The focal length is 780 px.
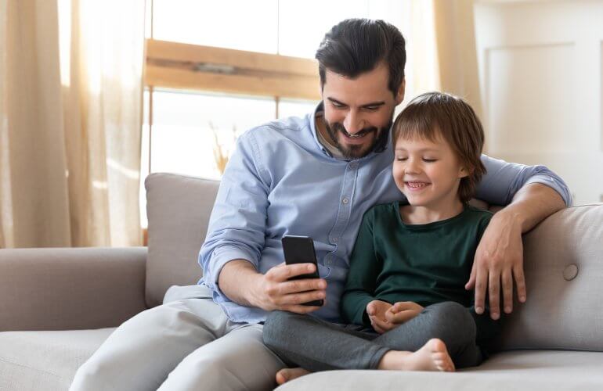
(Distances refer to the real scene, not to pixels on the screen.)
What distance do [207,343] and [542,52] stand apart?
2.81m

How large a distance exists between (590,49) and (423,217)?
93.6 inches

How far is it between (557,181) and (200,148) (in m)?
1.88

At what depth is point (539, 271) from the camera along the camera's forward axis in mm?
1612

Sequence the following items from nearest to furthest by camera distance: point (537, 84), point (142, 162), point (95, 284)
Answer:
1. point (95, 284)
2. point (142, 162)
3. point (537, 84)

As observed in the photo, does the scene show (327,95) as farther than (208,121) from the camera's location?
No

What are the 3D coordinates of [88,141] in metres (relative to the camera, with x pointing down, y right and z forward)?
(-0.19, -0.76, 2.78)

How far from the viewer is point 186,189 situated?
2146mm

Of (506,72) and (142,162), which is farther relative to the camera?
(506,72)

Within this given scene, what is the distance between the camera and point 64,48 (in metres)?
2.77

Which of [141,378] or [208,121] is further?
[208,121]

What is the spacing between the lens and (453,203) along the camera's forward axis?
1.71 metres

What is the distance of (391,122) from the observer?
1.81 metres

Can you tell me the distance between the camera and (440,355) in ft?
4.06

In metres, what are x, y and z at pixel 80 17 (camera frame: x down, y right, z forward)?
(-0.64, -0.79, 2.78)

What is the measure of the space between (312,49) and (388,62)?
6.35 feet

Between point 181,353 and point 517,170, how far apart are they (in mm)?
871

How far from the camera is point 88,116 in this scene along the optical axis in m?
2.79

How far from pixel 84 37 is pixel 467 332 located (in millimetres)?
1962

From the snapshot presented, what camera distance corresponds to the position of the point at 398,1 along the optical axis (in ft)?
12.0

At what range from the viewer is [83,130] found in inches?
110

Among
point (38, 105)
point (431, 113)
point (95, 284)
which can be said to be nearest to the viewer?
point (431, 113)

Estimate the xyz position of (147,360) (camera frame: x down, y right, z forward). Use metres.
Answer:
(0.30, -0.28, 1.44)
